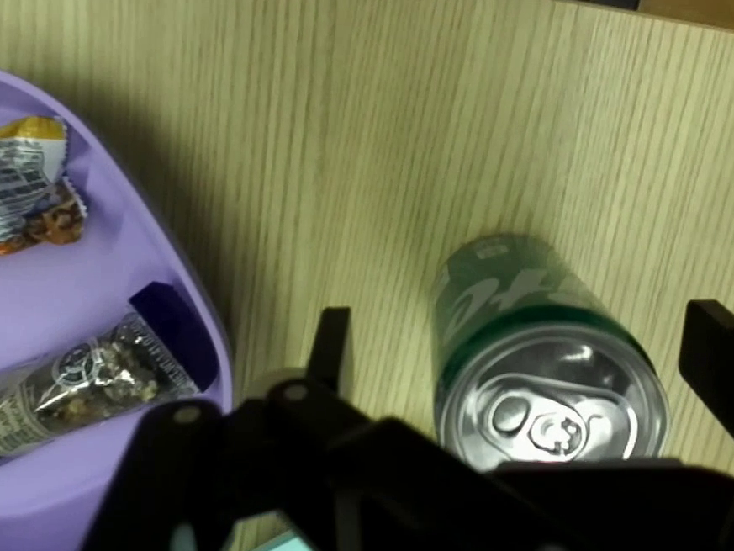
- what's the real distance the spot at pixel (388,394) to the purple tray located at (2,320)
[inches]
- About 6.2 in.
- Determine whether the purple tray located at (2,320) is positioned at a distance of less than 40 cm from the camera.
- yep
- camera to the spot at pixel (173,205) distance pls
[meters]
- 0.243 m.
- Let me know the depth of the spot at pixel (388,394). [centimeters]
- Around 25.8 cm.
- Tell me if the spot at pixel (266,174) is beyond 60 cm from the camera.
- nope
